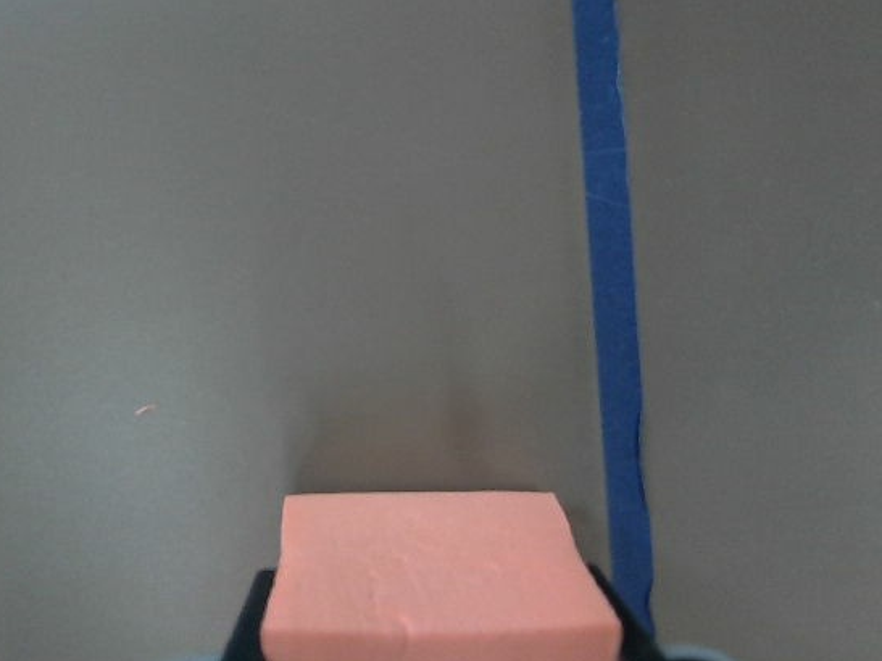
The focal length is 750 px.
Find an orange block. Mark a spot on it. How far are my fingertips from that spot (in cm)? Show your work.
Where the fingertips would meet: pixel (424, 606), depth ≈ 16.0 cm
Orange block: pixel (424, 606), depth ≈ 12.7 cm
Forward = object depth − fingertip depth = 12.7 − 16.0 = -3.3 cm
Right of the fingertips ≈ -0.3 cm
Down from the fingertips ≈ -1.2 cm
Total distance = √(forward² + right² + down²) = √((-3.3)² + (-0.3)² + (-1.2)²) = 3.5 cm
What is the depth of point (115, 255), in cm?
17.3
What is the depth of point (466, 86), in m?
0.17
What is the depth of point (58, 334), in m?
0.17
